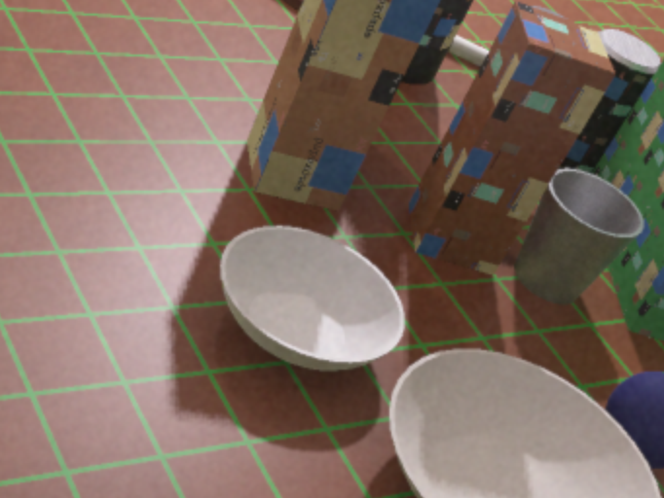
* **camera proximity the spot at (505, 356) vs the spot at (522, 281):** The spot at (505, 356).
* **depth at the ball at (659, 417):** 79.2 cm.
* **far object the spot at (478, 452) vs the spot at (579, 224):** The spot at (579, 224).
* **deeper object, the spot at (333, 318) vs the spot at (409, 106):** The spot at (409, 106).
* **the spot at (589, 257) depth estimate:** 91.5 cm.
